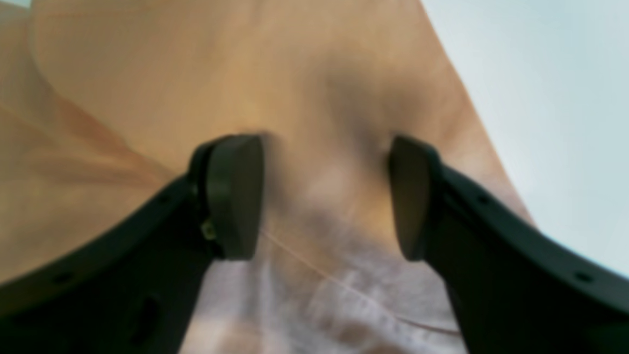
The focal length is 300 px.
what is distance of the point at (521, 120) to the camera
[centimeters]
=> Roughly 11.4 cm from the viewpoint.
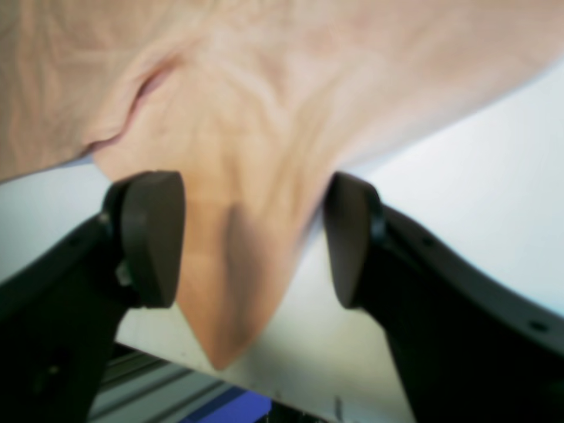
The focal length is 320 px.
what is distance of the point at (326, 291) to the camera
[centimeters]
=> Roughly 12.4 cm from the viewpoint.
